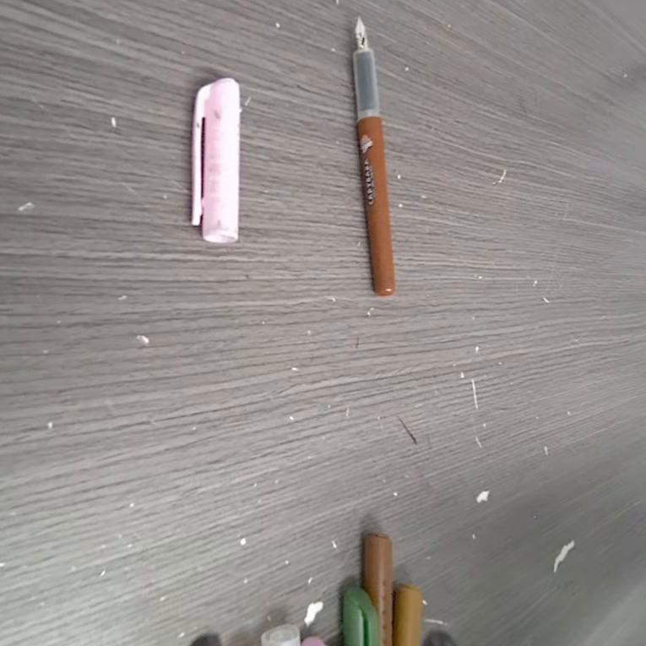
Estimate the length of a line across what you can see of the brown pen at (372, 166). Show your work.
Physical size ≈ 13.0 cm
Opposite edges: (360, 18), (384, 295)
Size in the image = √((384 - 360)² + (295 - 18)²) = 278 px
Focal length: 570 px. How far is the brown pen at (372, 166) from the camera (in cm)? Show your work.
Distance = focal length × physical size / size in the image = 570 × 13.0 / 278 = 26.7 cm
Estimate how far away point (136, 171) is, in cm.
20.0
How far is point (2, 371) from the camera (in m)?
0.169
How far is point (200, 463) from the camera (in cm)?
21.2
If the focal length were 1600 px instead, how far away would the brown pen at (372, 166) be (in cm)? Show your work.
Distance = focal length × physical size / size in the image = 1600 × 13.0 / 278 = 74.8 cm
